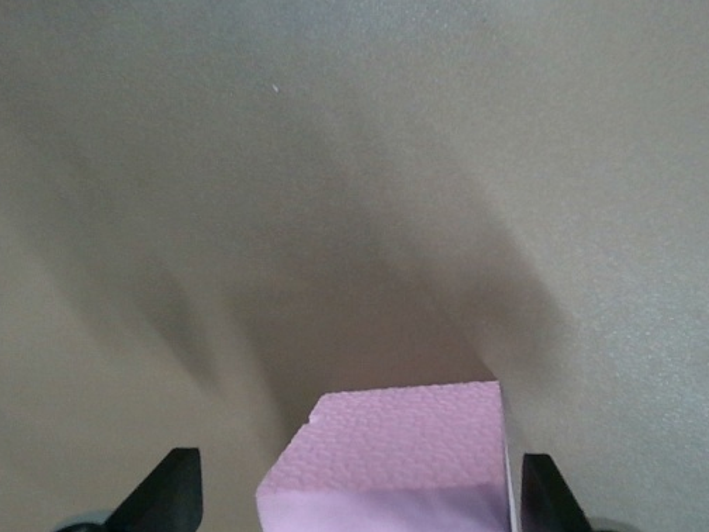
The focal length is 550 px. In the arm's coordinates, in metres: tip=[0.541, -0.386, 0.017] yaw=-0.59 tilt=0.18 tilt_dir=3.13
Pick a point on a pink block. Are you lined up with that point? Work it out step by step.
Pink block: at (384, 500)
Where the gripper would land: (362, 481)
Offset right in the picture ≈ 0.013 m
Offset up in the picture ≈ 0.017 m, ignoring height (the point only appears below the landing spot because of the viewpoint)
Picture right, in the arm's axes = (cos(yaw), sin(yaw)) = (cos(-0.59), sin(-0.59)) = (0.831, -0.556)
Picture up, in the arm's axes = (-sin(yaw), cos(yaw)) = (0.556, 0.831)
Move = offset right × picture right + offset up × picture up = 0.013 × (0.831, -0.556) + 0.017 × (0.556, 0.831) = (0.020, 0.007) m
Goal = tip + move = (0.541, -0.386) + (0.020, 0.007) = (0.561, -0.379) m
Distance to move = √(0.020² + 0.007²) = 0.021 m
Lined up (within 0.02 m)? 0.021 ≥ 0.02, so no
